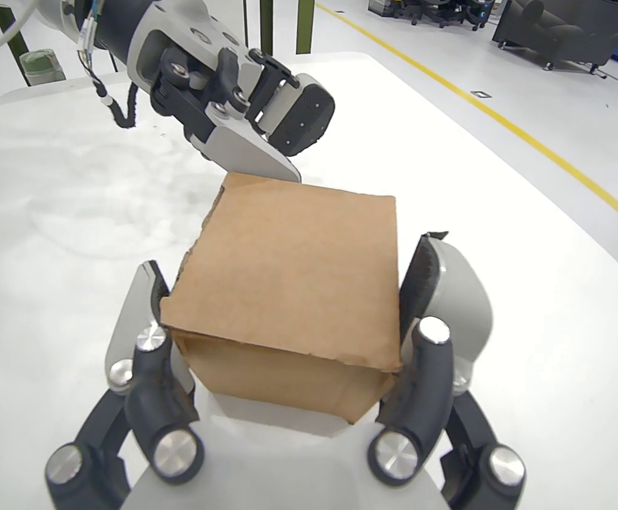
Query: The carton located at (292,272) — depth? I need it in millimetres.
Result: Roughly 104 millimetres.
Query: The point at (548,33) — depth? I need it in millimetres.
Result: Roughly 2535 millimetres.
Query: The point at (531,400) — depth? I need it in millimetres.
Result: Roughly 157 millimetres.
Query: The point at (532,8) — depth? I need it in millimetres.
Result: Roughly 2586 millimetres.
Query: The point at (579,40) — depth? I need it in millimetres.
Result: Roughly 2492 millimetres.
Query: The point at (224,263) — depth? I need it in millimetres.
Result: Roughly 104 millimetres.
